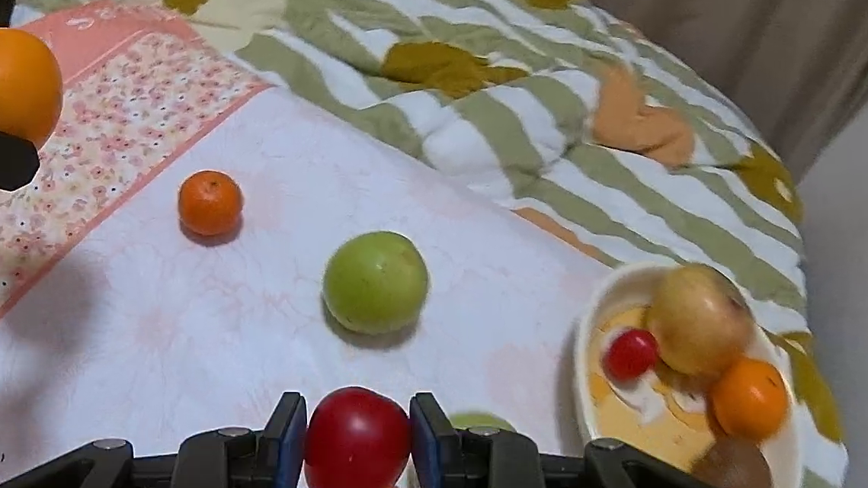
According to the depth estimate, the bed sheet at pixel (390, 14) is 31.8 in from the camera.
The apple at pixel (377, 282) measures 2.1 in across.
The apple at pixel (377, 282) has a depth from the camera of 10.7 in.
